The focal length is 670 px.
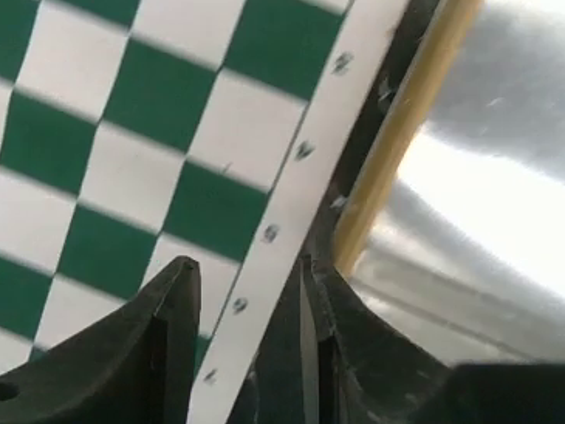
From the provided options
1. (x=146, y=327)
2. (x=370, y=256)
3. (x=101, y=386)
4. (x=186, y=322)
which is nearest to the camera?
(x=101, y=386)

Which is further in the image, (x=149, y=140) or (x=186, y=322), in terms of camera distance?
(x=149, y=140)

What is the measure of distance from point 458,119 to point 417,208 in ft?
0.123

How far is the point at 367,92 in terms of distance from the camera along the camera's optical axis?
25.3 centimetres

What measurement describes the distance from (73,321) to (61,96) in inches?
3.92

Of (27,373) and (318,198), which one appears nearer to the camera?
(27,373)

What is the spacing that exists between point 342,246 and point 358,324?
14.1 centimetres

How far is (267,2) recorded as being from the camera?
246 millimetres

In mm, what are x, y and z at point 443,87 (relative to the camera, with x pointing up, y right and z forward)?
(46, 60, 247)

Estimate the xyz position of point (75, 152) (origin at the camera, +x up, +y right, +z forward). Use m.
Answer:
(0.024, -0.084, 0.272)

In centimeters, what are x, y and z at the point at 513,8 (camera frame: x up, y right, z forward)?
(7.2, 8.2, 23.6)

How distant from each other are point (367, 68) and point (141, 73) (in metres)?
0.087

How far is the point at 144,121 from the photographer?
0.869 feet

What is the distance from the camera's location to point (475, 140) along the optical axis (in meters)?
0.252

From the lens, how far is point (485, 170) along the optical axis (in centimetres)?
25.6

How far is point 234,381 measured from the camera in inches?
11.80

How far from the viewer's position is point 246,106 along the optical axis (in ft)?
0.851

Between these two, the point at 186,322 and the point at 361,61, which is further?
the point at 361,61

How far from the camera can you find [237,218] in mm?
274

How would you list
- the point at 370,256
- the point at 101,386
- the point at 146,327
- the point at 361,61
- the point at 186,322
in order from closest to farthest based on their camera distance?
the point at 101,386 → the point at 146,327 → the point at 186,322 → the point at 361,61 → the point at 370,256

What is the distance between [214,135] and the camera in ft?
0.867

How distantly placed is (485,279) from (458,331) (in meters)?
0.025

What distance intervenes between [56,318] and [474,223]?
0.183 m
